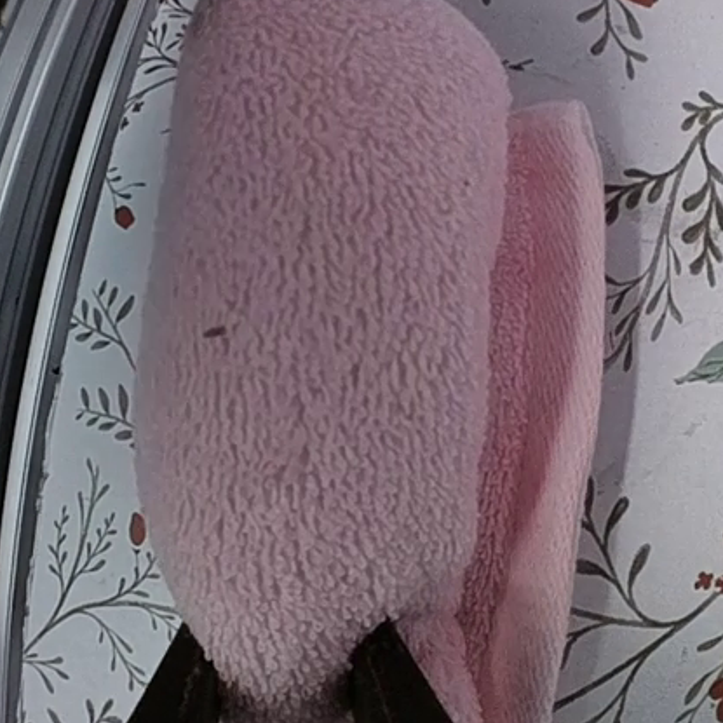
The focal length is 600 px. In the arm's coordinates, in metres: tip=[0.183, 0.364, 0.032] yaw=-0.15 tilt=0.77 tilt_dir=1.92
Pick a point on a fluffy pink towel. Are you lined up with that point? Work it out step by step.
Fluffy pink towel: pixel (371, 359)
Going straight down, the gripper lands at: (287, 632)
Error right in the picture ≈ 0.023 m
Error up in the picture ≈ 0.043 m
Picture right, in the arm's axes = (cos(yaw), sin(yaw)) = (cos(-0.15), sin(-0.15)) = (0.989, -0.149)
Picture up, in the arm's axes = (-sin(yaw), cos(yaw)) = (0.149, 0.989)
Move = error right * picture right + error up * picture up = 0.023 * (0.989, -0.149) + 0.043 * (0.149, 0.989) = (0.029, 0.039) m
Goal = tip + move = (0.183, 0.364) + (0.029, 0.039) = (0.212, 0.403) m
Distance to move = sqrt(0.029^2 + 0.039^2) = 0.049 m
Lined up (within 0.02 m)? 0.049 >= 0.02, so no
